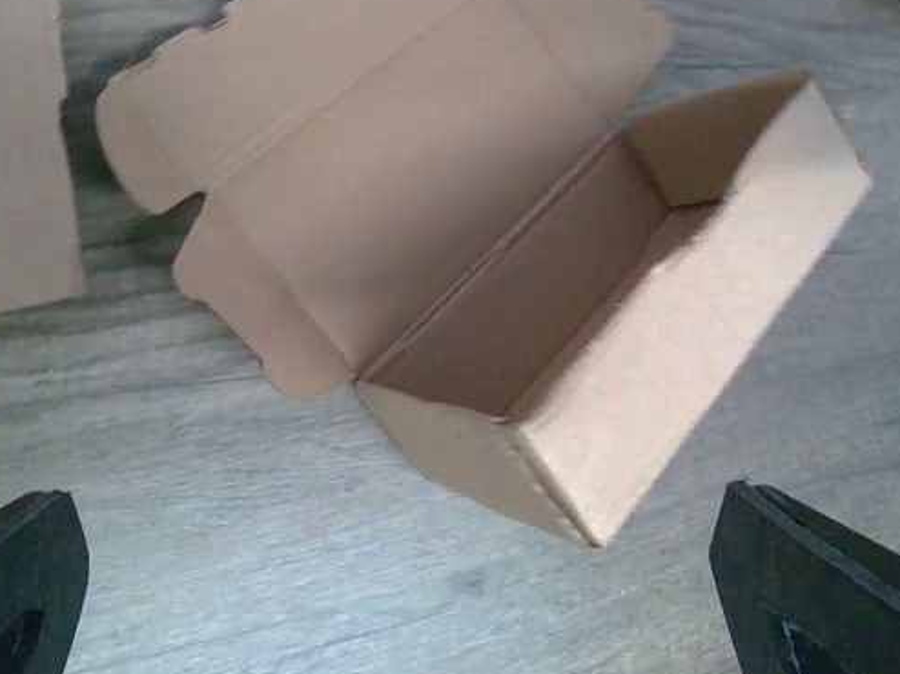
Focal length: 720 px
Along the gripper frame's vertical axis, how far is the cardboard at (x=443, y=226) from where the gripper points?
down 0.037 metres
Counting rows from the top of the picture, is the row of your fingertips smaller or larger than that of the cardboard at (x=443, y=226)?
larger
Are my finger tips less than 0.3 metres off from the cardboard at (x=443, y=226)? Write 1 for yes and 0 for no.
1
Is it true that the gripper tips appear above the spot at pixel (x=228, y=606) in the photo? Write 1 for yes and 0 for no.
1
